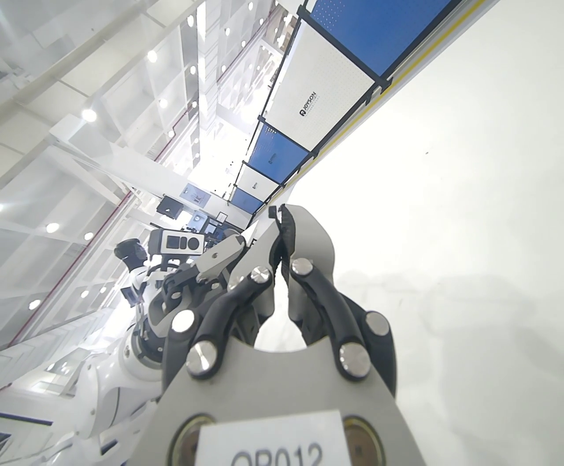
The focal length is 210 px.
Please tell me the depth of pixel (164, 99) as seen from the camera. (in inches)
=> 208.7 inches
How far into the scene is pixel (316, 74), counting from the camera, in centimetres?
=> 221.0 centimetres
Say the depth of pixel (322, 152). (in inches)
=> 119.3 inches
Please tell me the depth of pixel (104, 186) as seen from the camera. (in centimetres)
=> 477.8 centimetres
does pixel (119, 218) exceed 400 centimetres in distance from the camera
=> yes
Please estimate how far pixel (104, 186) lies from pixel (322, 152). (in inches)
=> 208.5 inches
